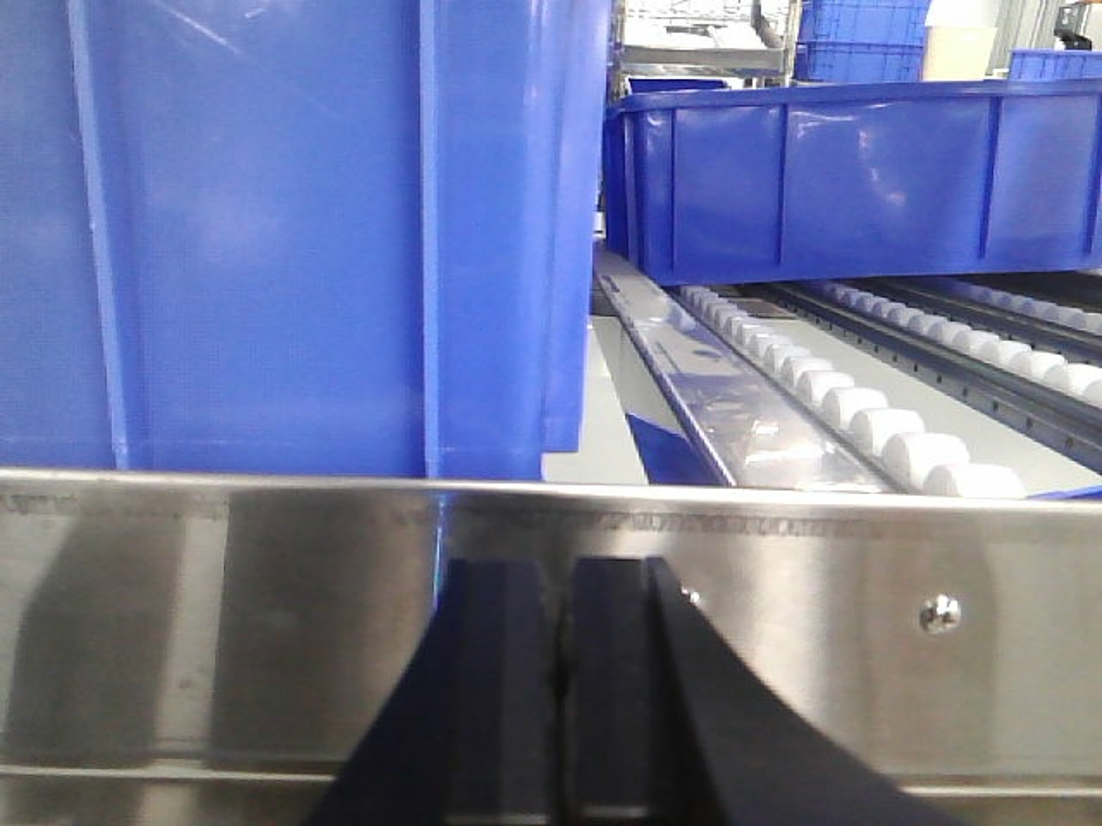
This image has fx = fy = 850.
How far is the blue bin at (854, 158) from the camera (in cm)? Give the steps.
Actual size ≈ 16.5 cm
Opposite edges: (851, 87), (859, 276)
Size in pixels = √((859 − 851)² + (276 − 87)²) = 189 px
Distance = focal length × actual size / size in pixels = 850 × 16.5 / 189 = 74.2 cm
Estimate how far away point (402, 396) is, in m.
0.218
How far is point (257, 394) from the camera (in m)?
0.216
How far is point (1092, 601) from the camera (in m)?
0.186
